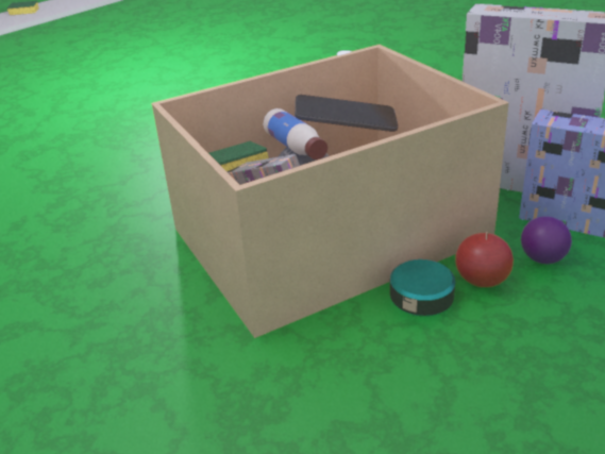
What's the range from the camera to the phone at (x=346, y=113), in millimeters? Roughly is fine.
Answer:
996 mm
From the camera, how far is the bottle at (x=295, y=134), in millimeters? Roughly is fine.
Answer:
938 mm
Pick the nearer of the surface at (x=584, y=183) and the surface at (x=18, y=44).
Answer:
The surface at (x=584, y=183)
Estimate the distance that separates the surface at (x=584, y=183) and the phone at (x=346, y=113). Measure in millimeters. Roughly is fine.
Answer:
357 mm
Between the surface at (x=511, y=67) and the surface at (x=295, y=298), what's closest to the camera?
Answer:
The surface at (x=295, y=298)
